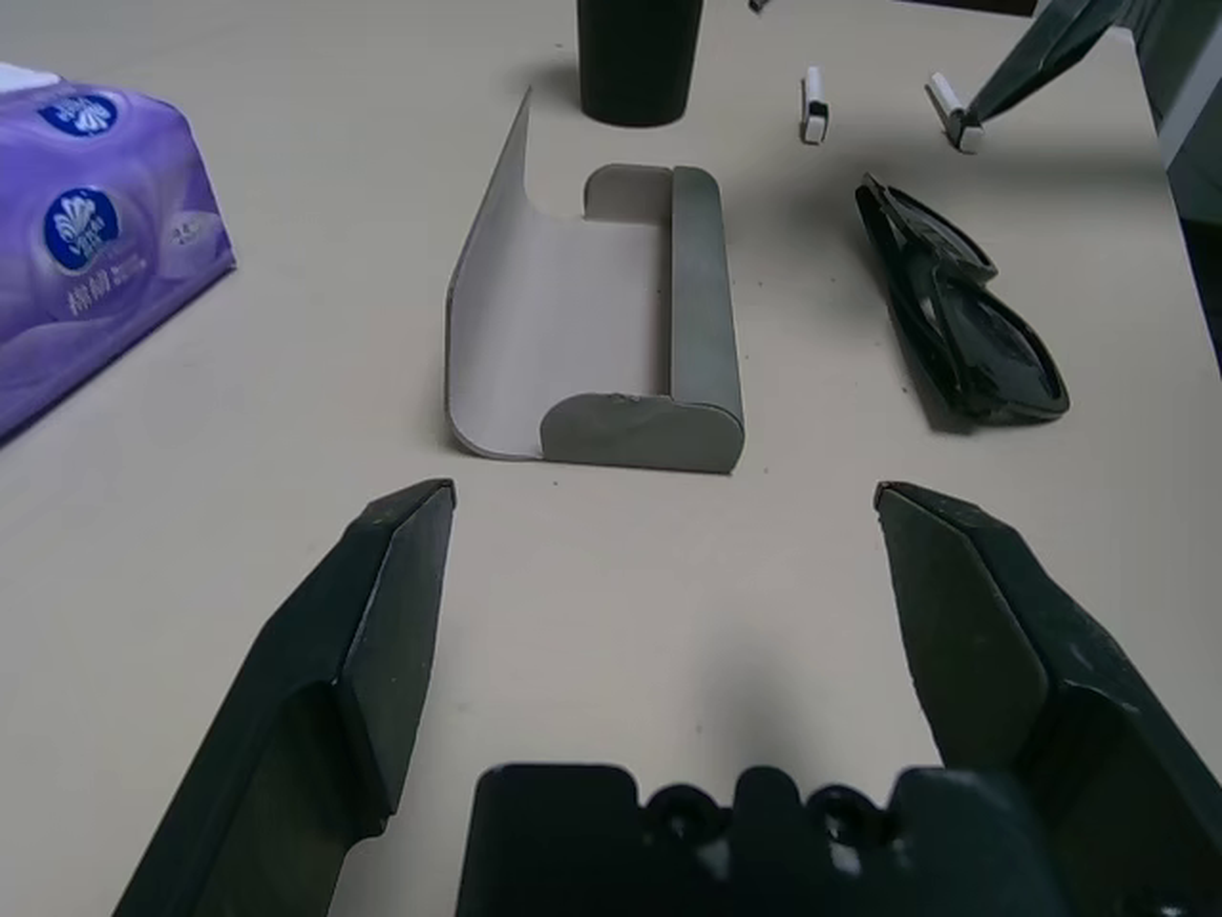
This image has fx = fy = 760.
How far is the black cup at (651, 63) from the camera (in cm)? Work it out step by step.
Physical size ≈ 5.9 cm
Opposite edges: (581, 63), (694, 63)
Size in pixels = 694 - 581 = 113 px
Distance from the camera = focal length * physical size / size in pixels = 760 * 5.9 / 113 = 39.7 cm
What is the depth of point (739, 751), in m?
0.157
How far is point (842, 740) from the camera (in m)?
0.159
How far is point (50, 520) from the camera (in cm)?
19.4
